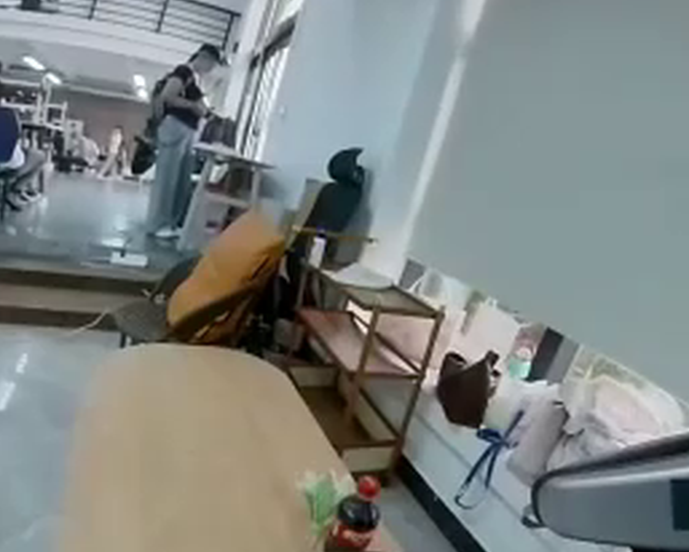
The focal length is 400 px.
Q1. how far the point at (339,247) from the point at (328,95)
(in meters) Round it.
A1. Roughly 1.3 m in a straight line.

Q2. The point at (164,526) closer than the point at (607,159)? Answer yes or no.
A2. yes

Q3. distance the point at (435,132) and the point at (97,277)
(in meters) Round it.
A3. It's about 2.0 m.

Q4. For this image, determine the depth of the point at (339,247). (in meters) Round it.
A4. Looks like 2.0 m.

Q5. How much distance separates the camera from the point at (435,132), in meters? Round it.
A5. Roughly 2.0 m from the viewpoint.

Q6. How far is the point at (164,526) located from the point at (607,159), in meters? Round it.
A6. roughly 1.5 m

Q7. The point at (97,277) is how far from the camera, in meters? Round it.
A7. Close to 2.2 m.

Q8. the camera and the point at (328,95) less than 2 m apart? Answer yes or no.
A8. no

